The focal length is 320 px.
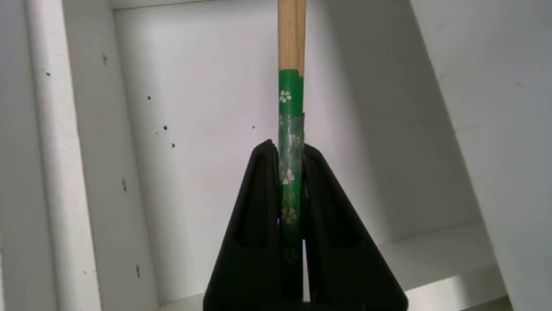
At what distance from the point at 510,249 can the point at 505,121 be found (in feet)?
0.160

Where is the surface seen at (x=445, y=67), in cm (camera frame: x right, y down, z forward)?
(7.2, -3.8, 13.7)

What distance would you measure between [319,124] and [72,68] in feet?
0.695

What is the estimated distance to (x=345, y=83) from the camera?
12.76 inches

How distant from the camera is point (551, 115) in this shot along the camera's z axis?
0.101 m

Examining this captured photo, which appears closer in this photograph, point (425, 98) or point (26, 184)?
point (26, 184)

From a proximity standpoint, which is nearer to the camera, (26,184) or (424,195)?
(26,184)

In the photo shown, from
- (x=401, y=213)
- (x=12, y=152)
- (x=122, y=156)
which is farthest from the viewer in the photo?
(x=401, y=213)

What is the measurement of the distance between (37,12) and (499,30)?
0.701 feet

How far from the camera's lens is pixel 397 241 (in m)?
0.291

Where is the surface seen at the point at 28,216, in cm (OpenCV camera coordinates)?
(-10.8, 2.6, 13.0)

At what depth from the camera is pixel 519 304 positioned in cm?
12.2

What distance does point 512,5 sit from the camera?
107 mm

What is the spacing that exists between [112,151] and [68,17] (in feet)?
0.280

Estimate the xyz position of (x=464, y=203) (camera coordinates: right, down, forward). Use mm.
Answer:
(185, 48, 313)

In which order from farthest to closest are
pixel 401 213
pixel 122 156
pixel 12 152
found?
1. pixel 401 213
2. pixel 122 156
3. pixel 12 152

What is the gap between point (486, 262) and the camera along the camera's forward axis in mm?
179

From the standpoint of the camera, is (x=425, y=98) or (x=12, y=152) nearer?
(x=12, y=152)

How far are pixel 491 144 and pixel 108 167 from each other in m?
0.206

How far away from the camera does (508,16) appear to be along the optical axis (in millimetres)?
109

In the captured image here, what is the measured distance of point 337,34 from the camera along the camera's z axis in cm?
33.4

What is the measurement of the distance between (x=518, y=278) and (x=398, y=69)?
0.258 meters

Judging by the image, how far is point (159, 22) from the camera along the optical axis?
313mm
